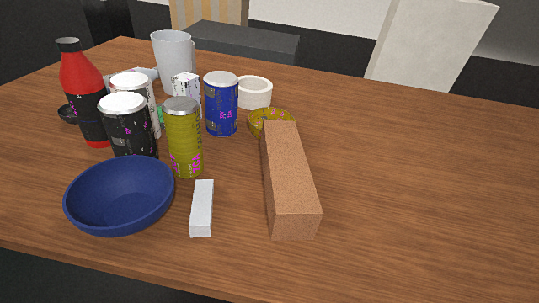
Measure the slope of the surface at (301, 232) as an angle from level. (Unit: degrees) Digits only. 90
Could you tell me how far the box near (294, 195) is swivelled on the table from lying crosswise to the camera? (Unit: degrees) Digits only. 85
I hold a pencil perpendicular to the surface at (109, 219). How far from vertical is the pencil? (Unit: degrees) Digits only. 1
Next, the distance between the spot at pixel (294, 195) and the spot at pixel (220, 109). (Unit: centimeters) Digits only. 23.6
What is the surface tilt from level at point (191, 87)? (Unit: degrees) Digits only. 90
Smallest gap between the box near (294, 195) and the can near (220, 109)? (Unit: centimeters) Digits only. 6.3
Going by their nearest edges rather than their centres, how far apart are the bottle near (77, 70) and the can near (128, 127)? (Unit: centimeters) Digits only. 4.1
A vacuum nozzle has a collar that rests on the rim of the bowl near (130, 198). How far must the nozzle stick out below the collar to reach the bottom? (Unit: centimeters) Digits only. 4.9
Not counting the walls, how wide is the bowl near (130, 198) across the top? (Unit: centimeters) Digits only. 12.3
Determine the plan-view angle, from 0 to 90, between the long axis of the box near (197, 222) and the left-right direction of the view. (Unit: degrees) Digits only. 83
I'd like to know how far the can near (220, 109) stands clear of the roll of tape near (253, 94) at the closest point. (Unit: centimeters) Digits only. 7.4
